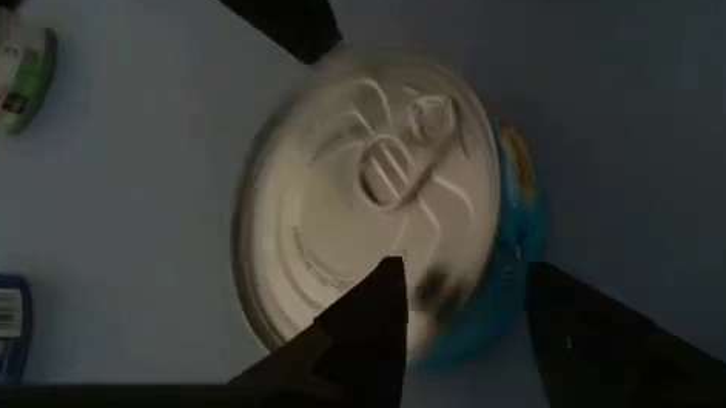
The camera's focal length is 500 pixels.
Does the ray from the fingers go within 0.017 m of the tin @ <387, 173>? Nope
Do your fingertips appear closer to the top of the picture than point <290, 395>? Yep
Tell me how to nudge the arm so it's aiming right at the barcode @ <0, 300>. 0.242 m left and 0.087 m down
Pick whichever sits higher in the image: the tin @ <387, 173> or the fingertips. The tin @ <387, 173>
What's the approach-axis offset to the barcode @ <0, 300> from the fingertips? 0.134 m
